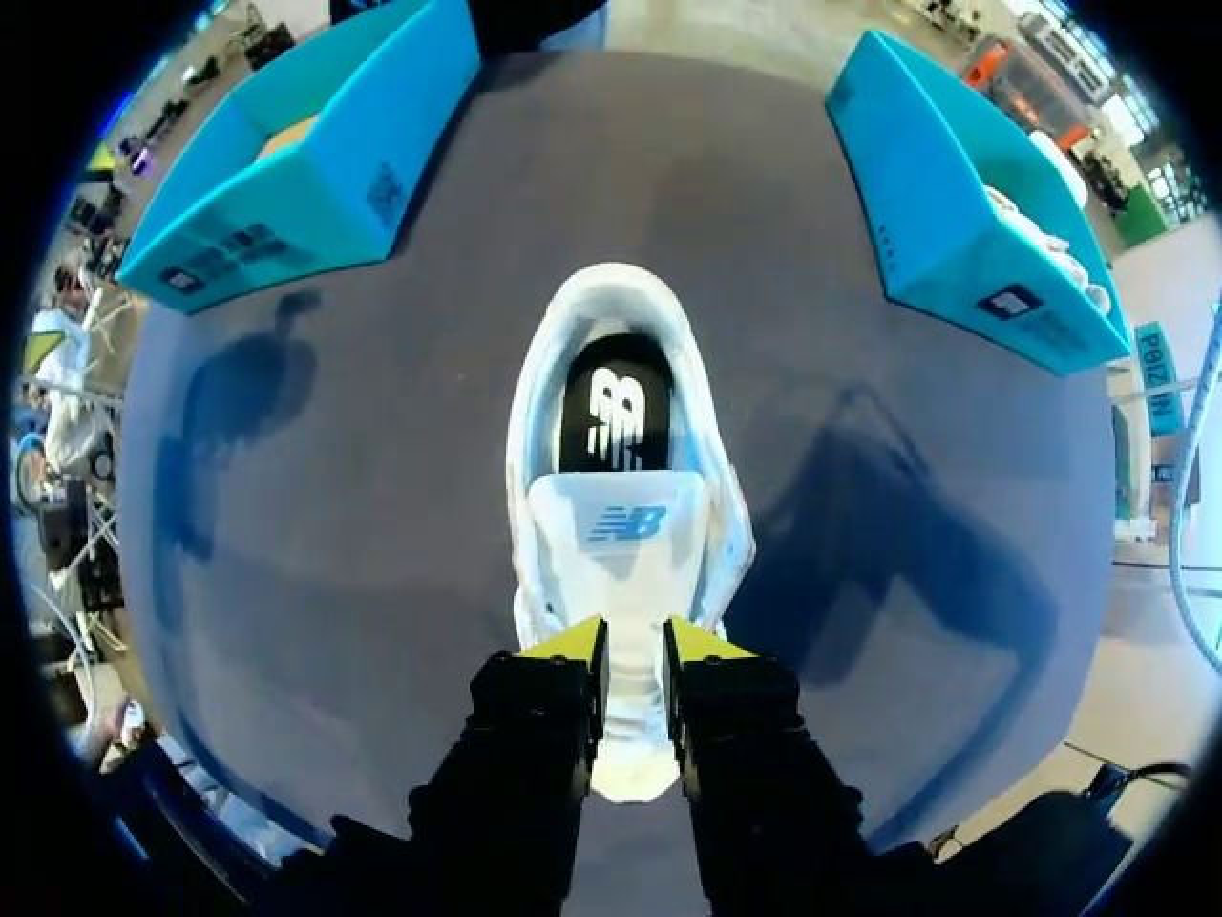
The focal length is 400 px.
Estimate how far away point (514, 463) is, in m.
0.157
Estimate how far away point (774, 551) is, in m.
0.251
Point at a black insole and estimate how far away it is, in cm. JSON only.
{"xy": [617, 390], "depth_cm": 17.3}
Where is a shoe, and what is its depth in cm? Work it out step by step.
Location: (631, 524)
Opposite edges: (513, 539), (749, 524)
Size in pixels = sqrt((749 - 513)^2 + (539 - 524)^2) = 236 px
Actual size: about 8.6 cm
Distance = focal length * actual size / size in pixels = 400 * 8.6 / 236 = 14.6 cm
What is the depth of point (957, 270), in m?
0.198
